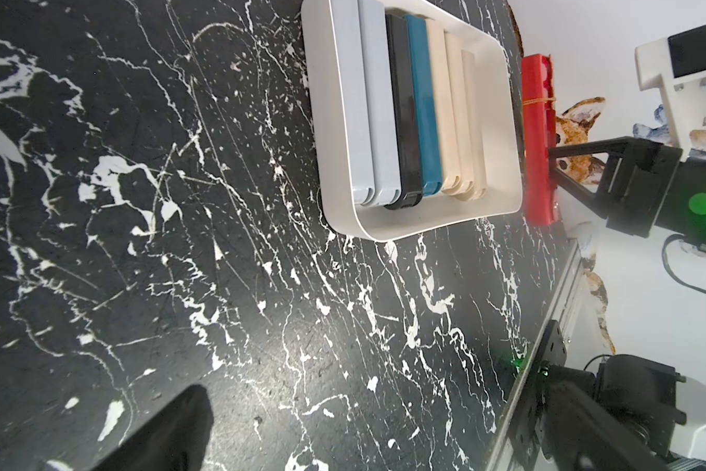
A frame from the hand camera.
How far is the white storage box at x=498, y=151 from the end of the gripper fingers? (Unit: cm)
=> 36.2 centimeters
